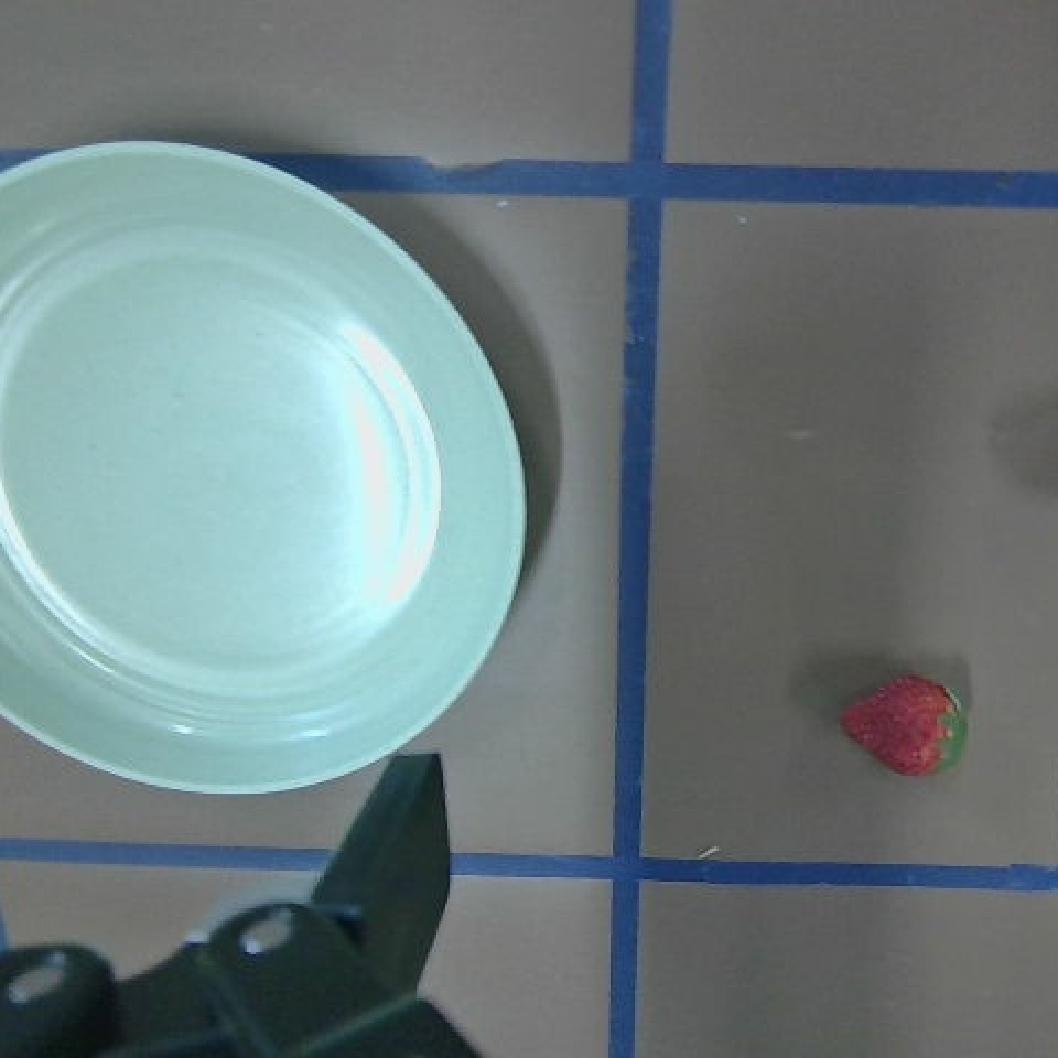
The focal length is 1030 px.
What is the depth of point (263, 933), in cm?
9.8
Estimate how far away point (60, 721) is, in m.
0.325
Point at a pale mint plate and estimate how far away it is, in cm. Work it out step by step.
Position in the image: (243, 483)
Edge pixels: (240, 159), (240, 790)
Size in the image = 790 - 159 = 631 px
Actual size: about 19.2 cm
Distance from the camera = focal length * actual size / size in the image = 1030 * 19.2 / 631 = 31.3 cm
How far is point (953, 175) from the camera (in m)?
0.289
